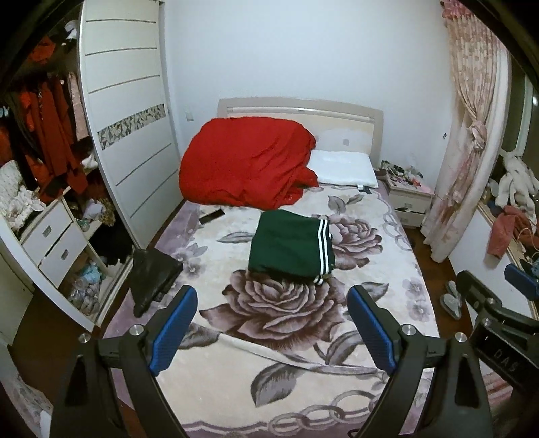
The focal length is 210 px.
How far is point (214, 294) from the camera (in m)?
0.706
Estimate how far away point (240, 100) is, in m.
1.346
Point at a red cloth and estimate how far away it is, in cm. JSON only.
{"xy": [251, 161], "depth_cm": 112.1}
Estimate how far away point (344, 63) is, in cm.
108.7
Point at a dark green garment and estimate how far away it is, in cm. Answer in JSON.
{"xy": [290, 244], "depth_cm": 74.9}
